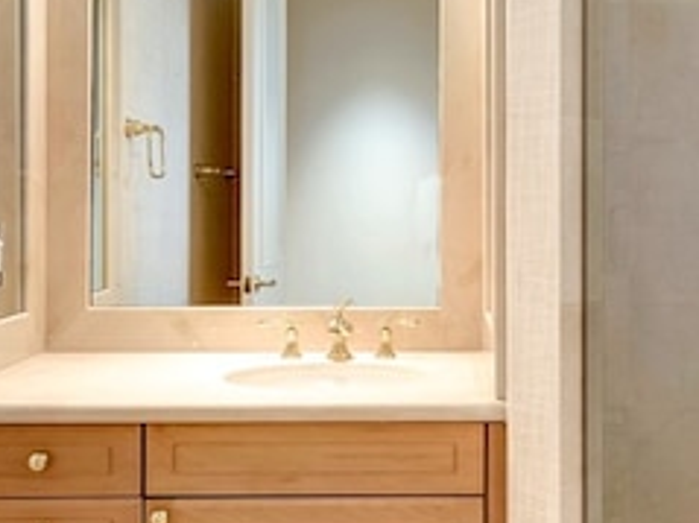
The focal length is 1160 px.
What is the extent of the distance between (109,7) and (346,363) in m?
0.99

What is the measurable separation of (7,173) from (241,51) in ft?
1.88

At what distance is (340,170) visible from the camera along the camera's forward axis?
2648 millimetres

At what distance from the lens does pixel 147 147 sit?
270 cm

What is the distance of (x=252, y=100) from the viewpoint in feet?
8.72

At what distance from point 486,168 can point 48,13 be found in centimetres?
106

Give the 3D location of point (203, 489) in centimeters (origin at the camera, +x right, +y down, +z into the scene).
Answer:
(-25, 39, 209)

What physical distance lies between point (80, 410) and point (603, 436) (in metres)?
0.90

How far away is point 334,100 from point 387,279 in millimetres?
424

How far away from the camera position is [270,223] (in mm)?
2676

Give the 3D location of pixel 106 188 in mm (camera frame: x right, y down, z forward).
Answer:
(-551, -171, 2708)

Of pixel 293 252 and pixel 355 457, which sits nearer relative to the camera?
pixel 355 457

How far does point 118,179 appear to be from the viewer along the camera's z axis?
2.71 meters

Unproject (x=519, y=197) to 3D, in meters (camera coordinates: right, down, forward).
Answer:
(0.29, -0.11, 1.93)

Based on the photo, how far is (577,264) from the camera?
6.24 feet

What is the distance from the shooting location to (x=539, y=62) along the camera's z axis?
1883 mm

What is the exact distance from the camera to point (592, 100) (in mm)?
1890

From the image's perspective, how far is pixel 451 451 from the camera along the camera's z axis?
2.05 metres

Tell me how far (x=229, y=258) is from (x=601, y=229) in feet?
3.44

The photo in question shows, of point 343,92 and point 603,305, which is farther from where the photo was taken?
point 343,92
